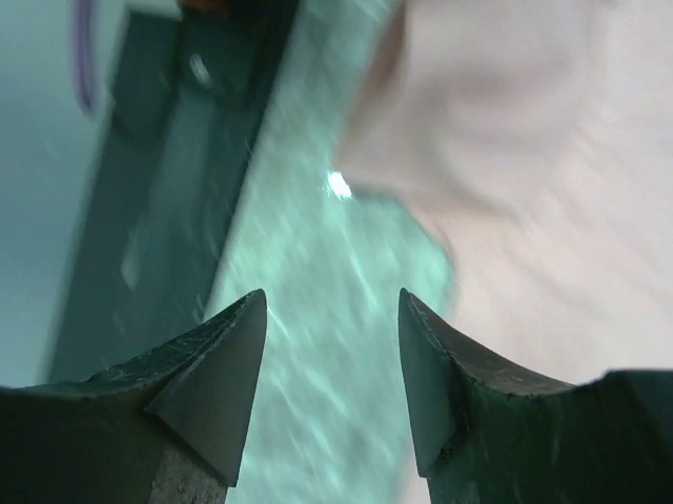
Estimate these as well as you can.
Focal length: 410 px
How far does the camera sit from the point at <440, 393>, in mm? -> 81 mm
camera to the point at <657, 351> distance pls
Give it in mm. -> 248 mm
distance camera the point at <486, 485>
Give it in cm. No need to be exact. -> 6 cm
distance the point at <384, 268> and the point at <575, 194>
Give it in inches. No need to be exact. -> 5 in
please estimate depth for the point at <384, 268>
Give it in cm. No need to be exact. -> 28 cm
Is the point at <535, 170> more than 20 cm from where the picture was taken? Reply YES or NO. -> YES
